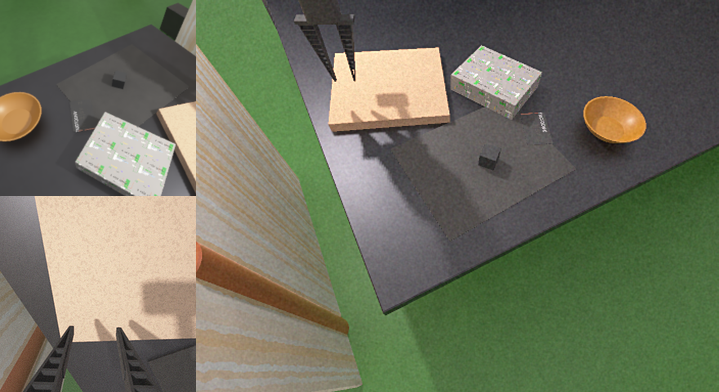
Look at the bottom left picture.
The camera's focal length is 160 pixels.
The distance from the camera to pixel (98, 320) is 0.186 m.
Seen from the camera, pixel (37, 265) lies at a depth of 0.183 m.
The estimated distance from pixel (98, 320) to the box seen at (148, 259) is 0.084 m.
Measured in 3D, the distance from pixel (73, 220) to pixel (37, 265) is 0.069 m.
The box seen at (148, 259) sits 0.159 m from the camera.
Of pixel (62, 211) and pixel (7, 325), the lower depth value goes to pixel (62, 211).
